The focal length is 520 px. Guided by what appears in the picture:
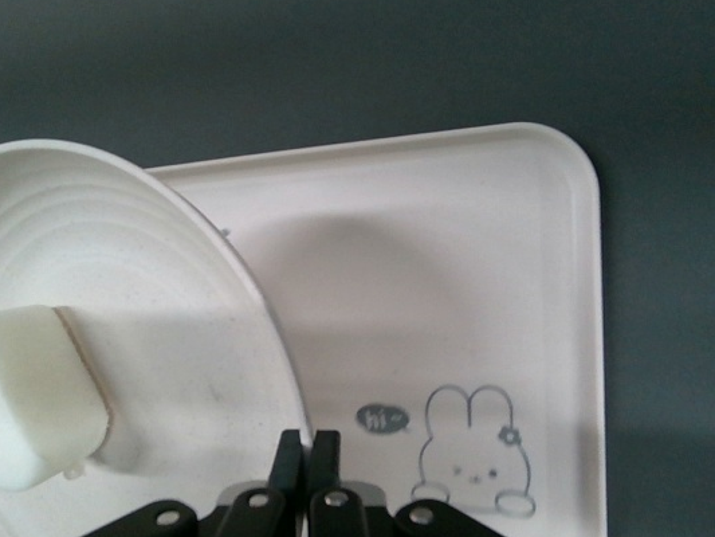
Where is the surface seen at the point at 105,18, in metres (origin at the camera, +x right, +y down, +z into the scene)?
(-0.152, -0.151, 0.309)

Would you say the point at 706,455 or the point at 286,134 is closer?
the point at 706,455

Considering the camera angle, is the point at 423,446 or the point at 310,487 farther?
the point at 423,446

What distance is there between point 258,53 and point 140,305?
0.167 meters

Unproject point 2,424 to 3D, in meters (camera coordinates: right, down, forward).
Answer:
(-0.109, 0.048, 0.151)

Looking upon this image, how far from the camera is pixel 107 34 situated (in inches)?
12.14

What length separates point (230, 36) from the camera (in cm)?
28.5

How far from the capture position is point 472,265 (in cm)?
24.9

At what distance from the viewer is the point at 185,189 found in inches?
11.55

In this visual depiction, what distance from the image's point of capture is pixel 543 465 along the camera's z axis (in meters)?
0.238

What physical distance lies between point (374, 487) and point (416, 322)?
130 millimetres

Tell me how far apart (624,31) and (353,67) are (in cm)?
12.2

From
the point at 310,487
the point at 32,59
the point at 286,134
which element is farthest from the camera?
the point at 32,59

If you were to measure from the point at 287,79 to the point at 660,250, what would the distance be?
0.643 ft

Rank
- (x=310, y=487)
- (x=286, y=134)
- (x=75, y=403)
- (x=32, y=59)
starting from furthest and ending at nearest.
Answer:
1. (x=32, y=59)
2. (x=286, y=134)
3. (x=75, y=403)
4. (x=310, y=487)

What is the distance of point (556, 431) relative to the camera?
0.776 ft

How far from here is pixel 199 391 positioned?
7.00 inches

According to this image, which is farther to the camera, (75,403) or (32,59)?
(32,59)

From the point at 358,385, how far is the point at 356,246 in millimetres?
71

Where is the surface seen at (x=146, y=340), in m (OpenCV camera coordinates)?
(-0.074, 0.025, 0.178)

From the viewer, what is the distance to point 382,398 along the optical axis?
0.859ft

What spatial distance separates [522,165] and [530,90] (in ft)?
0.112

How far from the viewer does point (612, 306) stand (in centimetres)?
23.3
